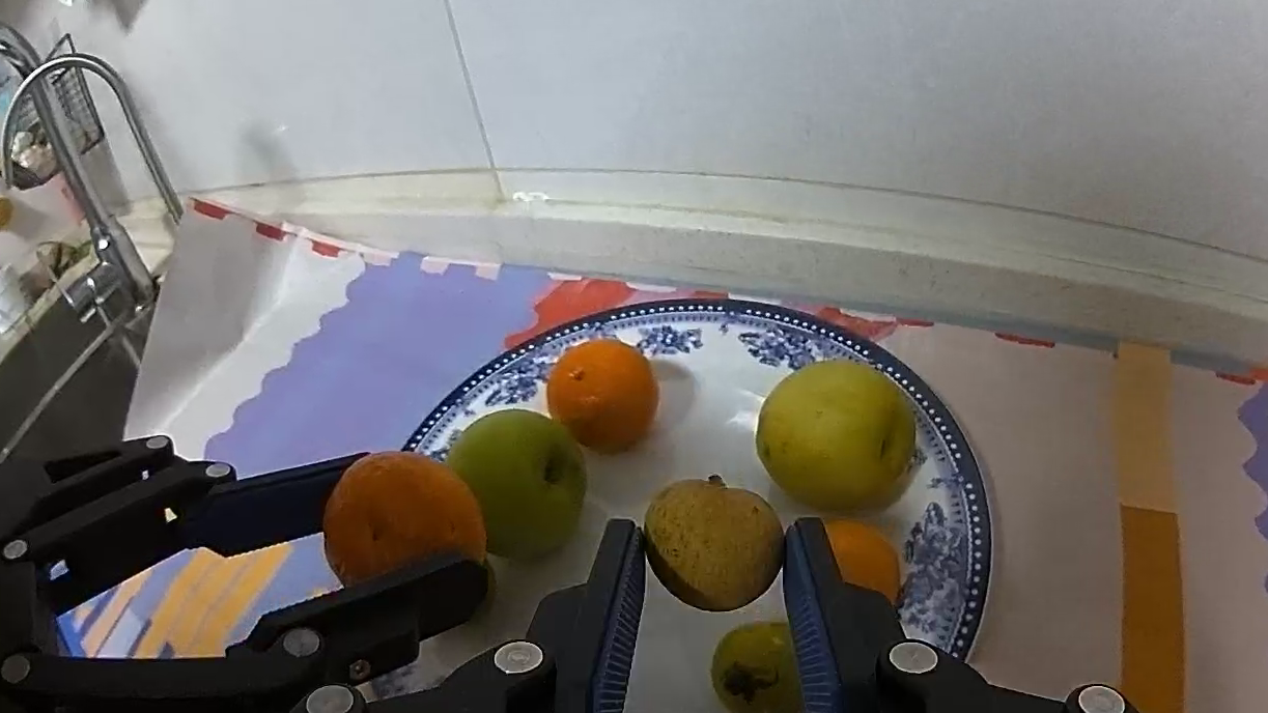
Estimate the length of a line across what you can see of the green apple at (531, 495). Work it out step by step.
Actual size: about 4.8 cm
Edge pixels: (492, 412), (557, 549)
Apparent size = sqrt((557 - 492)^2 + (549 - 412)^2) = 152 px
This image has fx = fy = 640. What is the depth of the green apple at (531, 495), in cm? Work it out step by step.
Depth = focal length * actual size / apparent size = 640 * 4.8 / 152 = 20.2 cm
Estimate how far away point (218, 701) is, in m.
0.067
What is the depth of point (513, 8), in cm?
24.1
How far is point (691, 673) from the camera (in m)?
0.169
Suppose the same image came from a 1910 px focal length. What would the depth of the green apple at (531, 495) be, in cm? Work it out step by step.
Depth = focal length * actual size / apparent size = 1910 * 4.8 / 152 = 60.3 cm
